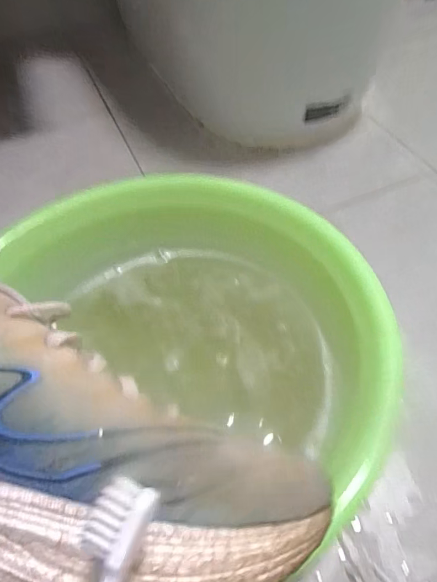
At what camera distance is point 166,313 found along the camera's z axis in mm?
413

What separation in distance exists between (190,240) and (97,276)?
0.349 ft

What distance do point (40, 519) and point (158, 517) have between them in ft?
0.14

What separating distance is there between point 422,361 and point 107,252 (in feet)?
1.17

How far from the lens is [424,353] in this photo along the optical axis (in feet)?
1.40

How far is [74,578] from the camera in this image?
0.14 metres

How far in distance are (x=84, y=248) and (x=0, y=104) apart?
0.76 metres

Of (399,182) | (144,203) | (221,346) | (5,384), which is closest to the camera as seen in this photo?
(5,384)

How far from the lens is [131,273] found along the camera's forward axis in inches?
17.75

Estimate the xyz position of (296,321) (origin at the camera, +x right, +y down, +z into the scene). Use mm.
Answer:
(76, 31, 385)

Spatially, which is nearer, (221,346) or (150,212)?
(221,346)

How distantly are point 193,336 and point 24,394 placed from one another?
244 mm

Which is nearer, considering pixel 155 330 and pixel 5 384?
pixel 5 384

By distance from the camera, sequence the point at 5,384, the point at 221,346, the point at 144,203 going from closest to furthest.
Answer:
the point at 5,384 → the point at 221,346 → the point at 144,203

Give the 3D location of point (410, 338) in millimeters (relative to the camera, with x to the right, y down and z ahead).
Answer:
(215, 55, 438)

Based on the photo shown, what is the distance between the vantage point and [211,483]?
15.8cm

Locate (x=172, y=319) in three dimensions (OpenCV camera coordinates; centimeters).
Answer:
(-4.4, 3.2, 40.6)

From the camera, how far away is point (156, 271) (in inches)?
17.52

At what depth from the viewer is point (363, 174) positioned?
59.5 cm

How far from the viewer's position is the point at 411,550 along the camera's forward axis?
313 mm

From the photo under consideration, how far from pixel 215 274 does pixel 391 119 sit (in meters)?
0.47

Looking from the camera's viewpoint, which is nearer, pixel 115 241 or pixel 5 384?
pixel 5 384

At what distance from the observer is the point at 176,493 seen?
154 mm
